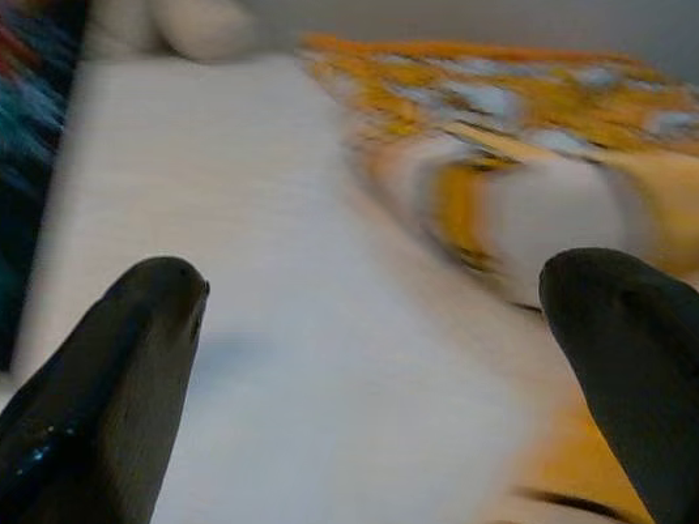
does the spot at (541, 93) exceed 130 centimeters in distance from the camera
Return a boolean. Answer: False
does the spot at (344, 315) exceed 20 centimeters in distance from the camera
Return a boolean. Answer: True
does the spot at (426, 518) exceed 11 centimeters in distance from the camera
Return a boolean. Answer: True
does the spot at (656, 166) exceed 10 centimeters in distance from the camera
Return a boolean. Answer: True
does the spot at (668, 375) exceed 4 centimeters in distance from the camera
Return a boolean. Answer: True
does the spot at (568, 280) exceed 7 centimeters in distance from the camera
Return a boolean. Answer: True
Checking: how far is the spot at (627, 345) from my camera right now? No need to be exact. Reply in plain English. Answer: Around 8 centimeters.
